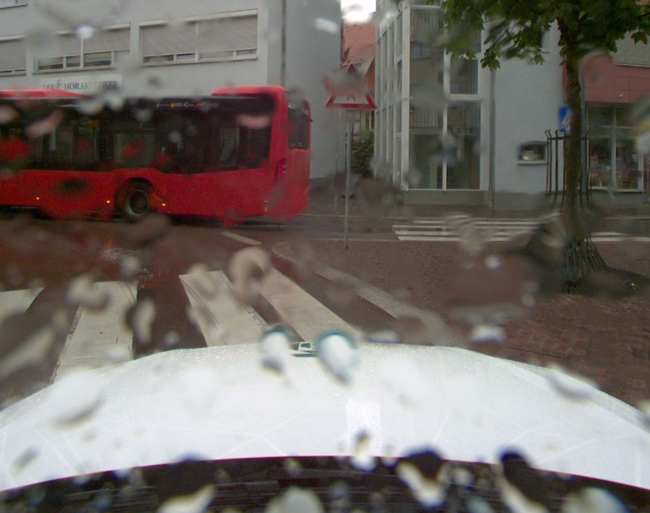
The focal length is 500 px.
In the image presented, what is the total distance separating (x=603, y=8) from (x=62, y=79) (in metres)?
18.6

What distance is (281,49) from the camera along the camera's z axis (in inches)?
622

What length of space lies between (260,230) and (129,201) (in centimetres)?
340

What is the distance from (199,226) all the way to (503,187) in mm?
9556

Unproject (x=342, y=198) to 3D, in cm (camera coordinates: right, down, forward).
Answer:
(58, -199, 1730)

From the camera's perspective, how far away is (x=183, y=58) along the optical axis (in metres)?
15.9

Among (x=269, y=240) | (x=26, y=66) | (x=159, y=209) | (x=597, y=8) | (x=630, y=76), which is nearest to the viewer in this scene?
(x=597, y=8)

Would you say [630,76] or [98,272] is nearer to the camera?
[98,272]

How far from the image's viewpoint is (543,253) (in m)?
6.51

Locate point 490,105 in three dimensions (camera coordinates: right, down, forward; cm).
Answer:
(517, -464, 1523)

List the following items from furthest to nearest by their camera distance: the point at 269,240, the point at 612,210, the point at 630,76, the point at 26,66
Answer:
the point at 26,66 → the point at 630,76 → the point at 612,210 → the point at 269,240

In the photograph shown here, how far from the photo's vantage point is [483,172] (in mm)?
16364

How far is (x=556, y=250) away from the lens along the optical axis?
638 cm

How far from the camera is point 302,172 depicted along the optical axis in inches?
412

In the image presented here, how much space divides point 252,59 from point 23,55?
1019 centimetres

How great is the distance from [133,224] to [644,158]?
16687 millimetres

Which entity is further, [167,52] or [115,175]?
[167,52]

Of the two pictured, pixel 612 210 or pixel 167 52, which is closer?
pixel 612 210

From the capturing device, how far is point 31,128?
539 inches

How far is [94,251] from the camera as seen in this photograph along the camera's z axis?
1117cm

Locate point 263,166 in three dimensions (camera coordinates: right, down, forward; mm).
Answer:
(-1295, -1844, 10164)

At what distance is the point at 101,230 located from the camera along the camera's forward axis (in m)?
11.0

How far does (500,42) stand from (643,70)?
11.8 metres
